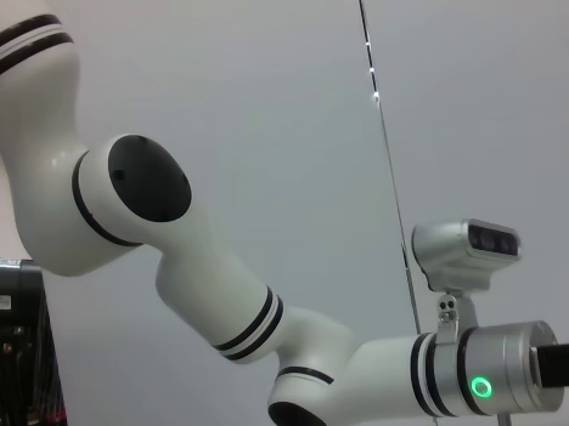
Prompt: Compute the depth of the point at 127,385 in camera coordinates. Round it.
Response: Roughly 85 centimeters.

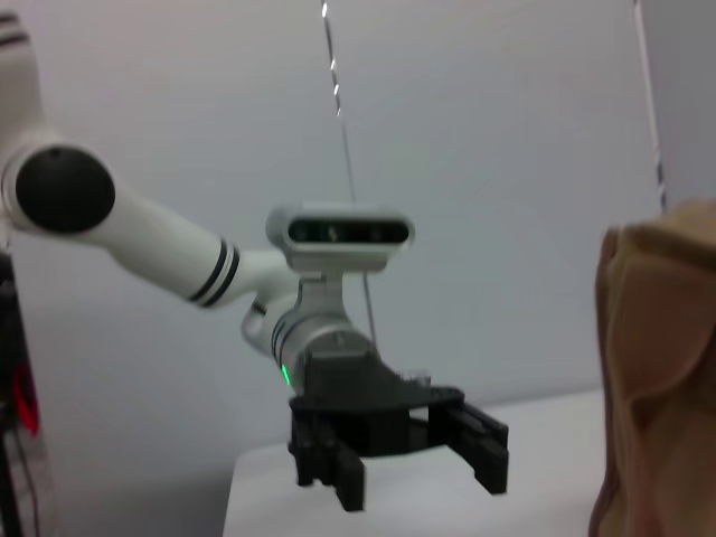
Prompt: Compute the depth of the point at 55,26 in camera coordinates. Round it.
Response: Roughly 82 centimeters.

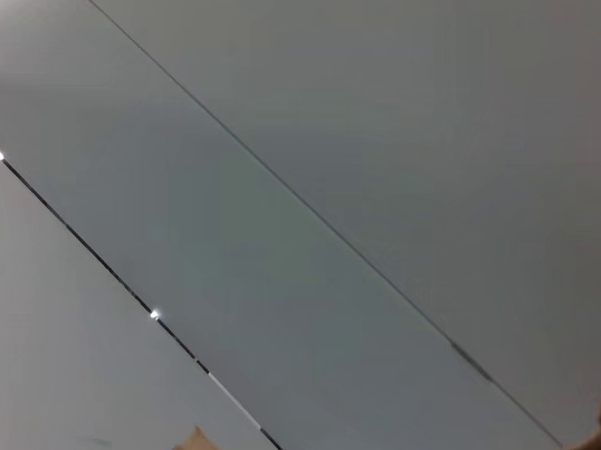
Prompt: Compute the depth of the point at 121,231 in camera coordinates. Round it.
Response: Roughly 94 centimeters.

